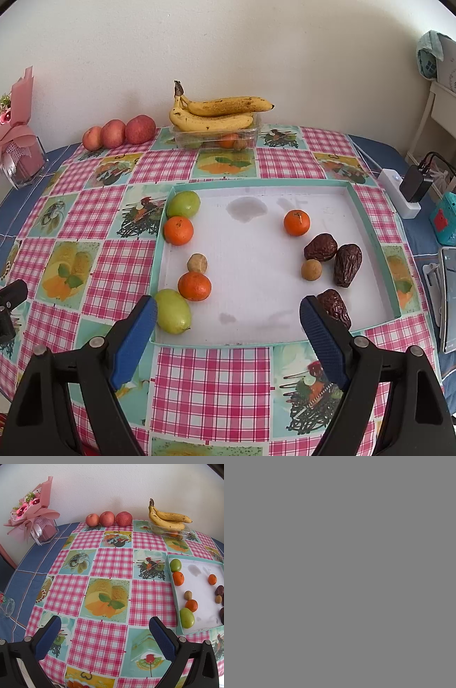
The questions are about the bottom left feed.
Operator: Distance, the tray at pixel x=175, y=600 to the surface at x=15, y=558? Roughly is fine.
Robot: approximately 150 cm
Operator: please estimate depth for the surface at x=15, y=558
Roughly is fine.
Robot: approximately 87 cm
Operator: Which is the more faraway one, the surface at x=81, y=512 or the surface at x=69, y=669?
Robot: the surface at x=81, y=512
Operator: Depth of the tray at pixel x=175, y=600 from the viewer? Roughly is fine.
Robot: approximately 22 cm
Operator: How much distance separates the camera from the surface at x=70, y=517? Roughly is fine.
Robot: approximately 54 cm
